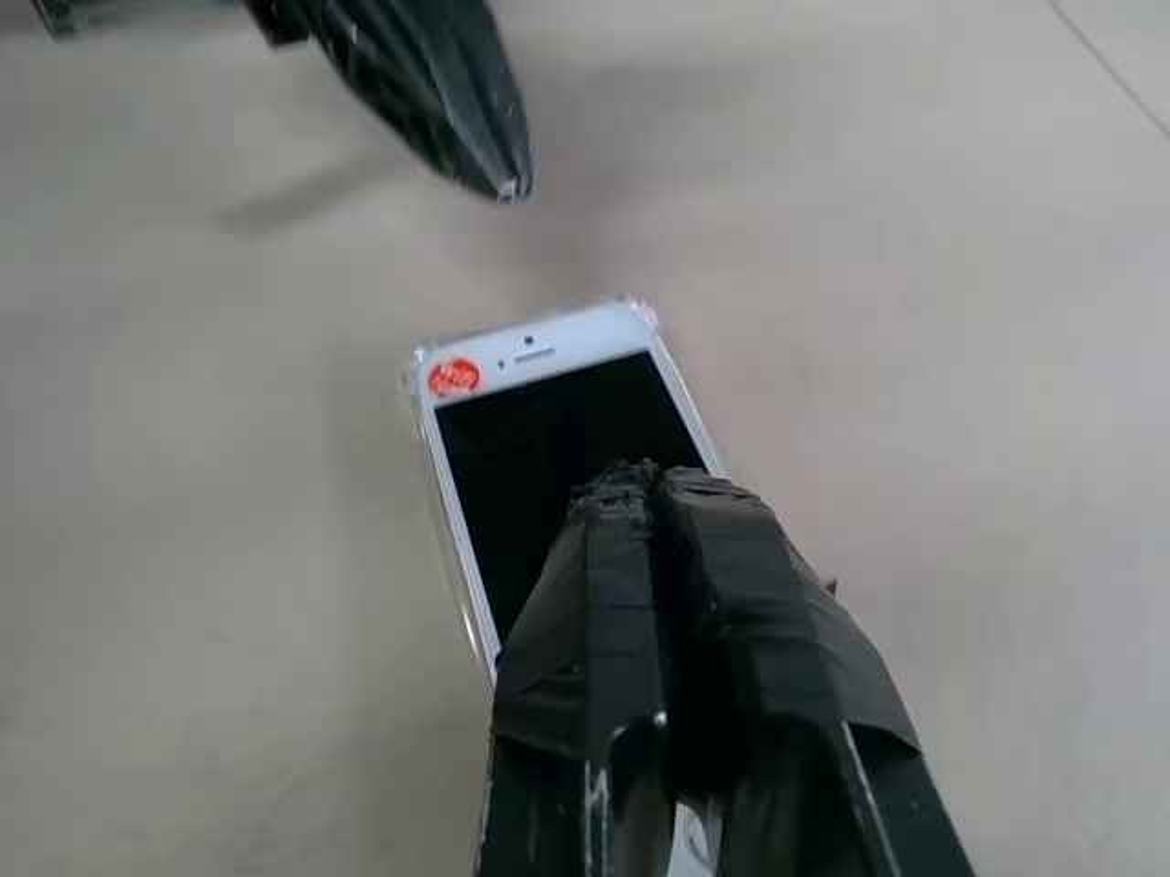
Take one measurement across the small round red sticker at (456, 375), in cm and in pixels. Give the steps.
Actual span ~ 1.2 cm
Endpoints: (428, 380), (480, 372)
Span in pixels = sqrt((480 - 428)**2 + (380 - 372)**2) = 53 px
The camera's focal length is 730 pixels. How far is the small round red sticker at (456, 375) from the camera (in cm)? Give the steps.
Depth = focal length * actual span / span in pixels = 730 * 1.2 / 53 = 16.5 cm
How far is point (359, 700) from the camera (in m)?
0.136
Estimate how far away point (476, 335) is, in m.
0.173
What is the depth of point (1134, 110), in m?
0.220
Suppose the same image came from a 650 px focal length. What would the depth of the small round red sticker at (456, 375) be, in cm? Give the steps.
Depth = focal length * actual span / span in pixels = 650 * 1.2 / 53 = 14.7 cm
